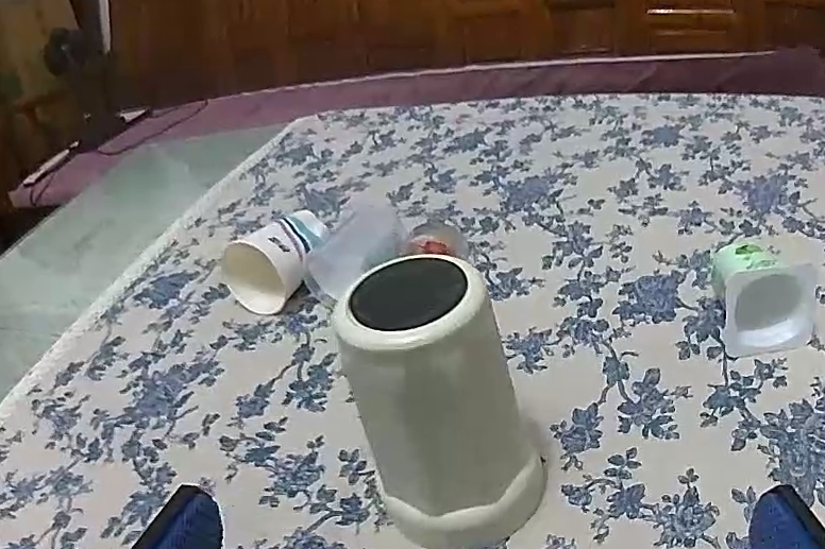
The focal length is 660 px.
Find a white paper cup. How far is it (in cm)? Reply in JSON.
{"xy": [267, 260], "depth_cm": 51.4}
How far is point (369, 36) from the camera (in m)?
1.565
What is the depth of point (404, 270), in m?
0.299
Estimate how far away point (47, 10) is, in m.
1.611
